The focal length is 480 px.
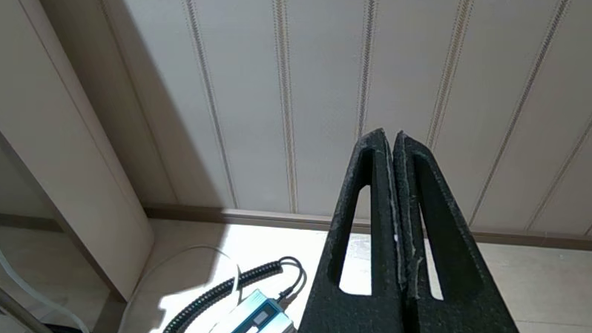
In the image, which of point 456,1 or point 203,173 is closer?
point 456,1

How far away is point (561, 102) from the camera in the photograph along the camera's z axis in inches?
19.98

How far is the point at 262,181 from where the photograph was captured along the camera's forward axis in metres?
0.73

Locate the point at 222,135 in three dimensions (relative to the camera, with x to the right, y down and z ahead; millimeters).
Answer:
(-98, -43, 671)

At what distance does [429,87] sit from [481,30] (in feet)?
0.29

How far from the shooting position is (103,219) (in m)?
0.67

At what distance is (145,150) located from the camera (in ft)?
2.40

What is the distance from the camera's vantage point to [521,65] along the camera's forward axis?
480 millimetres

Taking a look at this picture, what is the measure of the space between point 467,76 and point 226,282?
0.45 meters

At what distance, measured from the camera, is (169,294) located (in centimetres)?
75.5

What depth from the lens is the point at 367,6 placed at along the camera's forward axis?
468 mm

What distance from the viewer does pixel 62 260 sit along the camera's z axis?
2.679 ft

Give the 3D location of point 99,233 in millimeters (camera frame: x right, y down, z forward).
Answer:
(-254, 88, 661)

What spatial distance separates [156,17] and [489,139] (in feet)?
1.35

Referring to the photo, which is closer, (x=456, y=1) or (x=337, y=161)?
(x=456, y=1)

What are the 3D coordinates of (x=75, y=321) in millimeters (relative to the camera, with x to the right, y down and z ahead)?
(-295, 209, 683)

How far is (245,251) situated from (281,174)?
0.16m

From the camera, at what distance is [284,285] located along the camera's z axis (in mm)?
715

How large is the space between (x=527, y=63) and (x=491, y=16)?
72 mm

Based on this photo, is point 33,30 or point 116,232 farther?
point 116,232

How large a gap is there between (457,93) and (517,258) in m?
0.34
